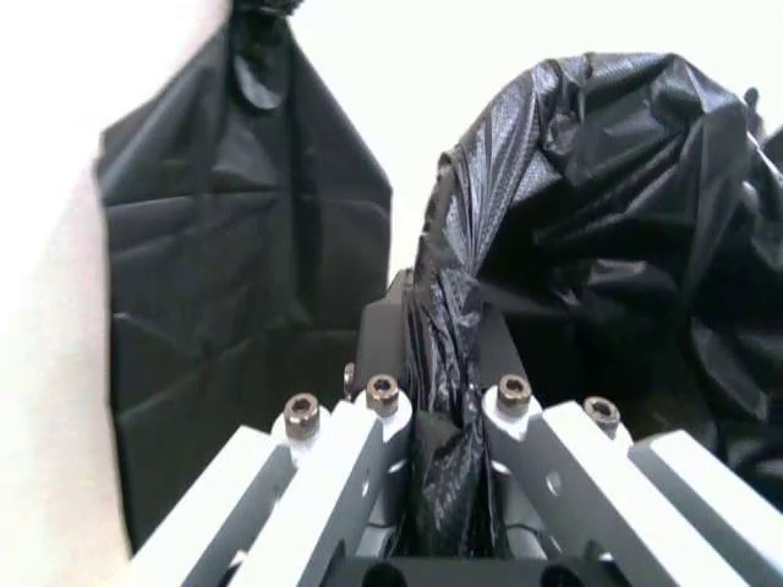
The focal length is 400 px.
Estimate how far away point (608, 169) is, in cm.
12.8
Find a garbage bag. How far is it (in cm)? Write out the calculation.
Pixel: (248, 196)
Endpoints: (110, 279), (386, 264)
Span in the image = √((386 - 110)² + (279 - 264)²) = 276 px
True span ≈ 27.0 cm
Depth = focal length × true span / span in the image = 400 × 27.0 / 276 = 39.1 cm
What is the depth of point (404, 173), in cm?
52.6
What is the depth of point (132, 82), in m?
0.312
